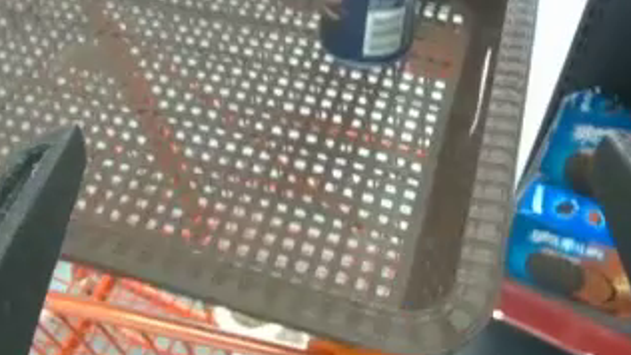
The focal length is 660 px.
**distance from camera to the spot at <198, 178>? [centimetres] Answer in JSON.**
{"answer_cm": 37.0}

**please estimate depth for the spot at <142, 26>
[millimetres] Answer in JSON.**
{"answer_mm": 461}

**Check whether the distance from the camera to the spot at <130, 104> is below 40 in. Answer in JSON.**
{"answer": true}

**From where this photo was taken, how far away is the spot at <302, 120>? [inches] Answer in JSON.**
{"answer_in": 15.9}

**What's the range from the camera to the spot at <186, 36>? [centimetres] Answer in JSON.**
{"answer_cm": 45.7}

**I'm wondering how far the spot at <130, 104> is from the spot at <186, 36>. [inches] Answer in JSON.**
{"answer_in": 3.0}

